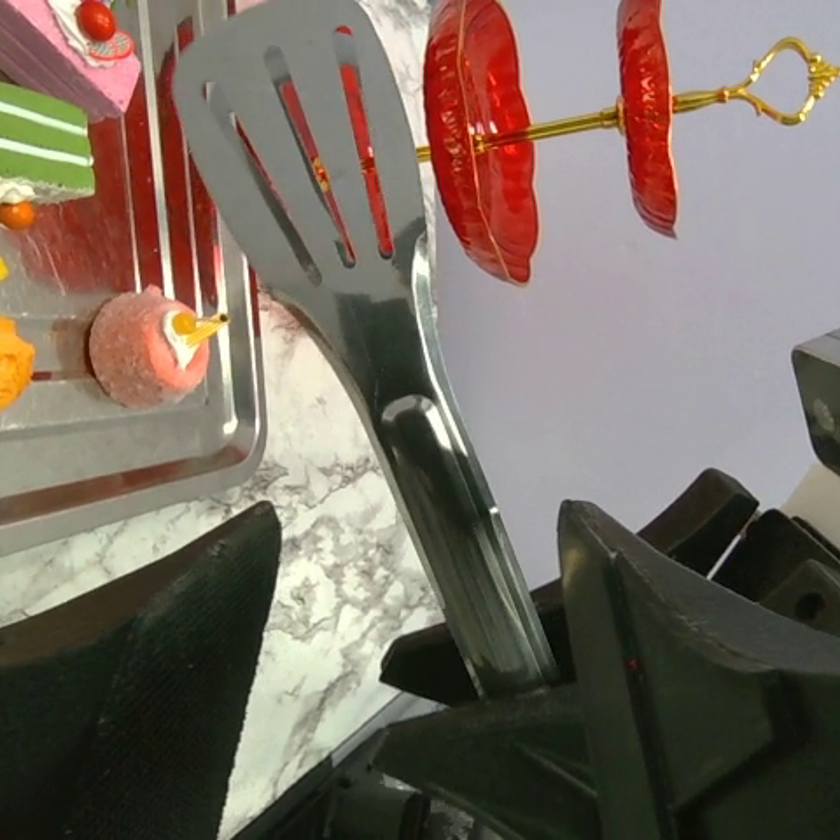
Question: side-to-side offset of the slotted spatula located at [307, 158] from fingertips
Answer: Roughly 0.021 metres left for the slotted spatula located at [307, 158].

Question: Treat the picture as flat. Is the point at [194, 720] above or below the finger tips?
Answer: In the picture, the point at [194, 720] is below the finger tips.

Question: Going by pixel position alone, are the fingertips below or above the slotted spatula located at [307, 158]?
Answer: The fingertips appear below the slotted spatula located at [307, 158] in the frame.

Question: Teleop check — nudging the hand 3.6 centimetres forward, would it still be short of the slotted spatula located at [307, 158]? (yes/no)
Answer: Yes

